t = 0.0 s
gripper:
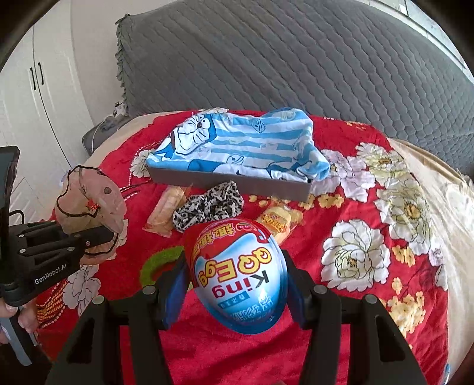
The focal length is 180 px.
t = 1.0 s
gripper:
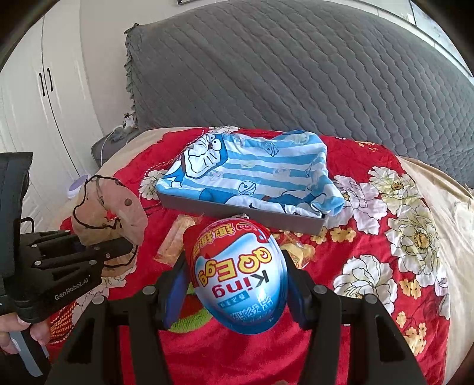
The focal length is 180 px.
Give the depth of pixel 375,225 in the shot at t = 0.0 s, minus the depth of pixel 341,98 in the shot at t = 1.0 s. -9.7 in
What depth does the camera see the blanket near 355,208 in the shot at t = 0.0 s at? 9.1 in
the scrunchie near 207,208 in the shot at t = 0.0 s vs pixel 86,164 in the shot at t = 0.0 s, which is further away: Pixel 86,164 in the shot at t = 0.0 s
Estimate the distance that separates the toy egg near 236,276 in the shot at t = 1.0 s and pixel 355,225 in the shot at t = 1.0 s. 10.0 in
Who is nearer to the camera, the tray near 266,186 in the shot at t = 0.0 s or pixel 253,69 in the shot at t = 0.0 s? The tray near 266,186 in the shot at t = 0.0 s
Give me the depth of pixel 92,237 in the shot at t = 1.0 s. 5.1 in
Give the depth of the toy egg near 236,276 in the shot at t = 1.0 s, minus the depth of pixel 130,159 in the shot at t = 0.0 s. -12.7 in
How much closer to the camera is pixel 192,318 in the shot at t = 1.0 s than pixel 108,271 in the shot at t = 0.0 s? 1.7 in
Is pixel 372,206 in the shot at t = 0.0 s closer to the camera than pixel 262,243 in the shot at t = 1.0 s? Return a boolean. False
